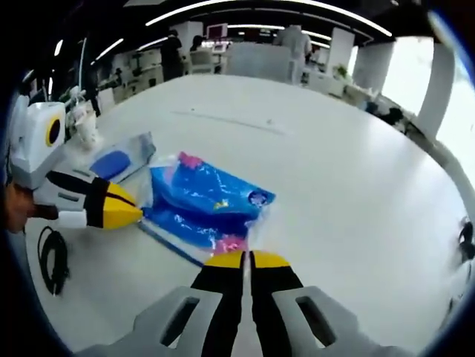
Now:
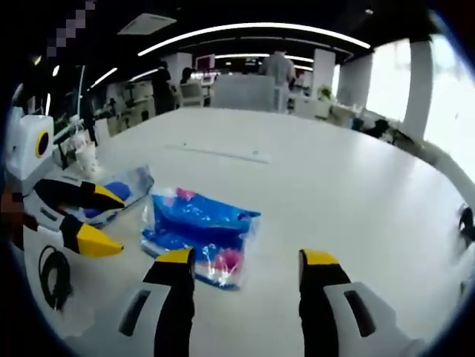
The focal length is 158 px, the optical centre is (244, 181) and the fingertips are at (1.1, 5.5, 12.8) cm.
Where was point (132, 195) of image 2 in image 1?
[132, 164]
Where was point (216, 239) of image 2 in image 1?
[221, 222]
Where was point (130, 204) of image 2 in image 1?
[129, 174]
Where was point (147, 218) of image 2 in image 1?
[145, 192]
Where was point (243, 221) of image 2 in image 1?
[253, 204]
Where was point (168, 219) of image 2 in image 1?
[166, 199]
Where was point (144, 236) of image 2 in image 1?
[142, 212]
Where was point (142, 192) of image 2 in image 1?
[142, 160]
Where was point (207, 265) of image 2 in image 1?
[206, 250]
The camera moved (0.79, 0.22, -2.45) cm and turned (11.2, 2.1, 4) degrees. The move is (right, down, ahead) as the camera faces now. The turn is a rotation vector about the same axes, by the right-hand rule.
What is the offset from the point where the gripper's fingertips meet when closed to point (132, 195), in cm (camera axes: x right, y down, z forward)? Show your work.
Match in image 1: (132, 164)
Lens distortion: too large to triangulate
Estimated depth ≈ 21.9 cm
Right of the camera ≈ -19.1 cm
Down from the camera ≈ 2.3 cm
Offset = (right, down, depth) - fingertips = (-19.1, 2.3, 21.9) - (1.1, 5.5, 12.8) = (-20.2, -3.2, 9.1) cm
Would the fingertips close on that exact spot? no
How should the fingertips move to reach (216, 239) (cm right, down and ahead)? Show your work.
Match in image 1: (221, 222)
Lens distortion: too large to triangulate
Estimated depth ≈ 15.9 cm
Right of the camera ≈ -3.0 cm
Down from the camera ≈ 6.2 cm
Offset = (right, down, depth) - fingertips = (-3.0, 6.2, 15.9) - (1.1, 5.5, 12.8) = (-4.1, 0.7, 3.1) cm
Would the fingertips close on that exact spot? no
